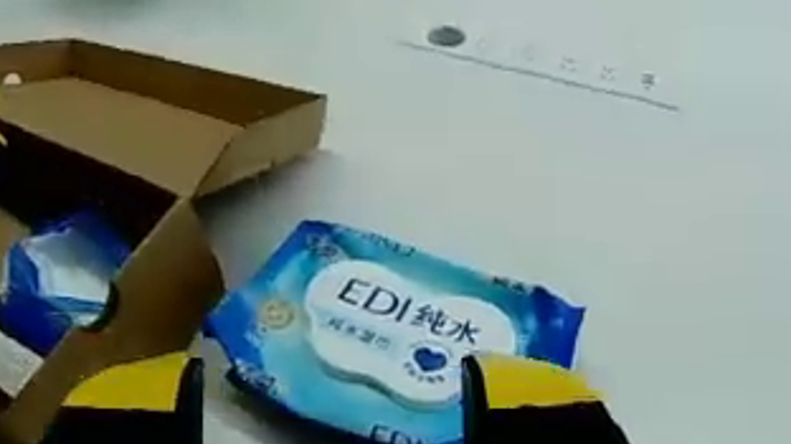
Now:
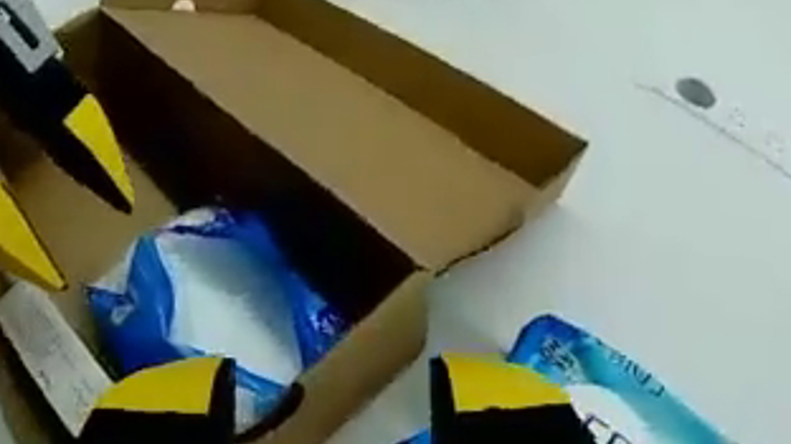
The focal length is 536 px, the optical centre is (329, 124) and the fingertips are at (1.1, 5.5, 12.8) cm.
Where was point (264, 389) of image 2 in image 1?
[96, 308]
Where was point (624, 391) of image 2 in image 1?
[381, 259]
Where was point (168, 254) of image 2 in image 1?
[32, 250]
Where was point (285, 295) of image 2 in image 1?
[110, 255]
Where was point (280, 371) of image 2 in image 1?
[102, 294]
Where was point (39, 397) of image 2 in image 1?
out of view
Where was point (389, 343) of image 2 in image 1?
[176, 256]
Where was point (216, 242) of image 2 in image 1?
[62, 234]
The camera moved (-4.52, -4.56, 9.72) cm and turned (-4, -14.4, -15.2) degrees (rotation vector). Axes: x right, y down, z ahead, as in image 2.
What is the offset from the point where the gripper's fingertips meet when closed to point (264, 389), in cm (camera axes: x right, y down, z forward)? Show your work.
Match in image 1: (96, 308)
Lens distortion: noticeable, but triangulation still works here
With the camera's turn undone = (96, 308) rotated by (4, 14.4, 15.2) degrees = (214, 211)
Disparity in y = 211 - 389 = -178 px
Pixels from centre = 211 - 124 = 87 px
Depth = (focal length * move down - pixels from centre * move ahead) / disparity = (536 * (-4.56) - 87 * 9.72) / (-178) = (-2444.16 - 845.64) / (-178) = -3289.8 / (-178) = 18.5 cm
Right of the camera ≈ -2.5 cm
Down from the camera ≈ 10.1 cm
Offset = (right, down, depth) - fingertips = (-2.5, 10.1, 18.5) - (1.1, 5.5, 12.8) = (-3.6, 4.6, 5.7) cm
Between the fingers? no
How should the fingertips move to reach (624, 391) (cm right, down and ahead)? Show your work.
Match in image 1: (381, 259)
Lens distortion: too large to triangulate
Depth by eye ≈ 18.4 cm
Right of the camera ≈ 12.7 cm
Down from the camera ≈ 11.5 cm
Offset = (right, down, depth) - fingertips = (12.7, 11.5, 18.4) - (1.1, 5.5, 12.8) = (11.6, 6.0, 5.6) cm
Between the fingers? no
